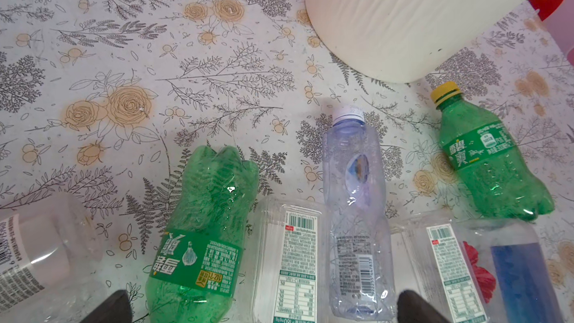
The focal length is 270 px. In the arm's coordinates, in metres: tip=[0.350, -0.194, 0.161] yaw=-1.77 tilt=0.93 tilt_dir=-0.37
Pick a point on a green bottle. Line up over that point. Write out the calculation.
Green bottle: at (192, 280)
Spot straight below the gripper: (229, 299)
Offset right in the image ≈ -0.026 m
Offset up in the image ≈ 0.010 m
Image right, in the arm's axes = (cos(yaw), sin(yaw)) = (cos(-1.77), sin(-1.77)) = (-0.198, -0.980)
Image up, in the arm's axes = (-sin(yaw), cos(yaw)) = (0.980, -0.198)
Move = offset right · image right + offset up · image up = -0.026 · (-0.198, -0.980) + 0.010 · (0.980, -0.198) = (0.015, 0.024) m
Target = tip + move = (0.350, -0.194) + (0.015, 0.024) = (0.365, -0.170) m
Distance to move = √(0.015² + 0.024²) = 0.028 m
Lined up before moving (within 0.02 m)? 0.028 ≥ 0.02, so no
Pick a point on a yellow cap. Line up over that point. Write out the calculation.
Yellow cap: at (447, 89)
Spot straight below the gripper: (229, 299)
Offset right in the image ≈ 0.255 m
Offset up in the image ≈ 0.209 m
Image right, in the arm's axes = (cos(yaw), sin(yaw)) = (cos(-1.77), sin(-1.77)) = (-0.198, -0.980)
Image up, in the arm's axes = (-sin(yaw), cos(yaw)) = (0.980, -0.198)
Move = offset right · image right + offset up · image up = 0.255 · (-0.198, -0.980) + 0.209 · (0.980, -0.198) = (0.154, -0.291) m
Target = tip + move = (0.350, -0.194) + (0.154, -0.291) = (0.504, -0.485) m
Distance to move = √(0.154² + (-0.291)²) = 0.329 m
Lined up before moving (within 0.02 m)? 0.329 ≥ 0.02, so no
